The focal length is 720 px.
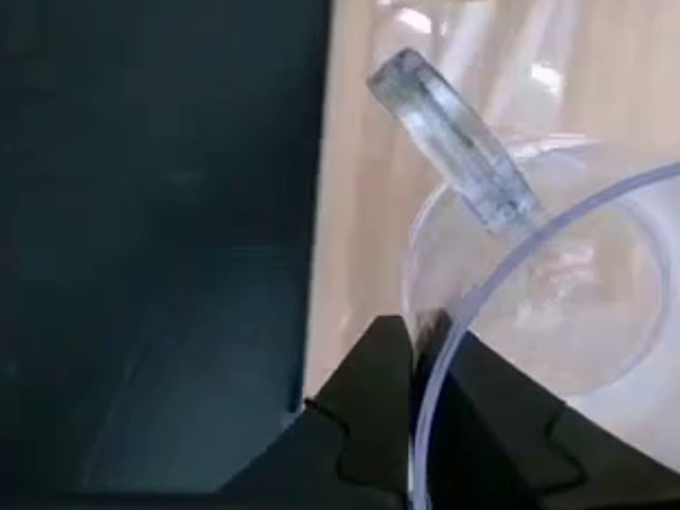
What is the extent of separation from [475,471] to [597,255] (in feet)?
0.42

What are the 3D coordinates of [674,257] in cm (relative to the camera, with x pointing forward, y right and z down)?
(18.9, 8.9, 0.0)

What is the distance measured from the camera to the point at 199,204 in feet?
0.73

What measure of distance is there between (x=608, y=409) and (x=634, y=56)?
0.09 m

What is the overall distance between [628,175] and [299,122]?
0.314ft

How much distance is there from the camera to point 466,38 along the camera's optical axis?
0.580 feet

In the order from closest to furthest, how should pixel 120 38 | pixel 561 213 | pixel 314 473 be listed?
pixel 314 473
pixel 561 213
pixel 120 38

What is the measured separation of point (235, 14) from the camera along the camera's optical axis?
0.691 ft

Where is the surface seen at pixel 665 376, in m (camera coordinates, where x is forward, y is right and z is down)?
(0.194, 0.088, 0.033)

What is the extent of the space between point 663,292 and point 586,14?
0.08m

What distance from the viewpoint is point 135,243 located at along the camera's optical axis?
22.3 centimetres

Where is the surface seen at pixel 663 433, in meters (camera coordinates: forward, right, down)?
(0.195, 0.088, 0.048)

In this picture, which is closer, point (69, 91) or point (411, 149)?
point (411, 149)

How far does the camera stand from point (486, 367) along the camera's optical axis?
0.277 ft

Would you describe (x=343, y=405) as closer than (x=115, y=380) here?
Yes

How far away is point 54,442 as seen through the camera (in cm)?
23.4

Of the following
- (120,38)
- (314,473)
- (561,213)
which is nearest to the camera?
(314,473)

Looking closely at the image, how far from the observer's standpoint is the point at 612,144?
7.23 inches

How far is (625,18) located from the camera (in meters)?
0.18

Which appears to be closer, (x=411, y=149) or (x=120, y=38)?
(x=411, y=149)

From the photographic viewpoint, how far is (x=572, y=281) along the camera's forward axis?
0.620 feet

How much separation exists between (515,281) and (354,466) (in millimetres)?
136

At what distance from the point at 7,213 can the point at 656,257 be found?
0.19 metres
